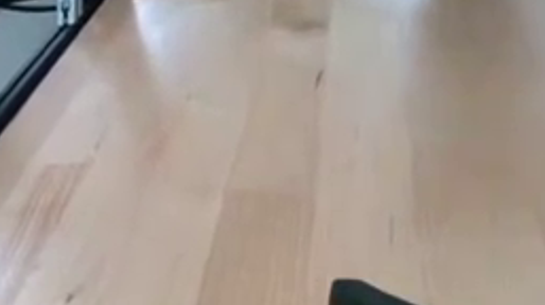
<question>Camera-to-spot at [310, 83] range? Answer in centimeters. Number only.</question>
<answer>45.9</answer>
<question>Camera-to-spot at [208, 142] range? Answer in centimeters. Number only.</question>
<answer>41.8</answer>
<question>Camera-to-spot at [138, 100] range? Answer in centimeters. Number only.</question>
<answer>48.3</answer>
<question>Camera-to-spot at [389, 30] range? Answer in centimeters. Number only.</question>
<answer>50.7</answer>
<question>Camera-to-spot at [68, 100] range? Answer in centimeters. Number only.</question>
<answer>50.6</answer>
